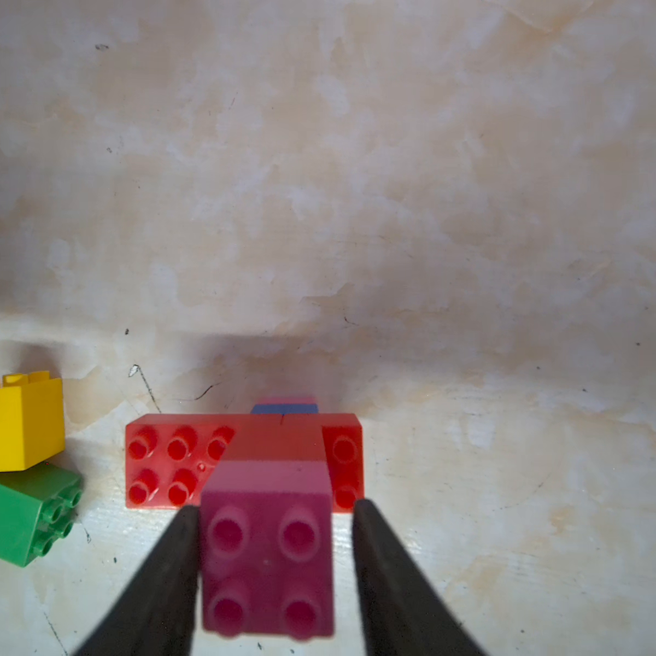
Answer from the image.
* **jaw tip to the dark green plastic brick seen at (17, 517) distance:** 16 cm
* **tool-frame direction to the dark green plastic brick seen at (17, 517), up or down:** down
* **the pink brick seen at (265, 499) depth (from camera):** 9 cm
